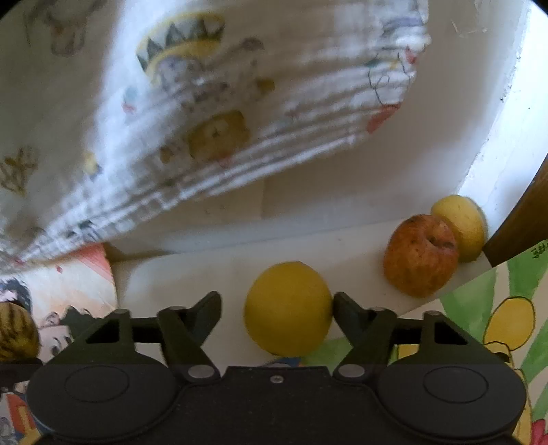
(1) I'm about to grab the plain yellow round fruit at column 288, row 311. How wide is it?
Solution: 53 millimetres
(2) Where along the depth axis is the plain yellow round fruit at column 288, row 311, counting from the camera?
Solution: 136 millimetres
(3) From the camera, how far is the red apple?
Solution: 166 millimetres
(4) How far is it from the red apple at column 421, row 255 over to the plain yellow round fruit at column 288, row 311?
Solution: 108 millimetres
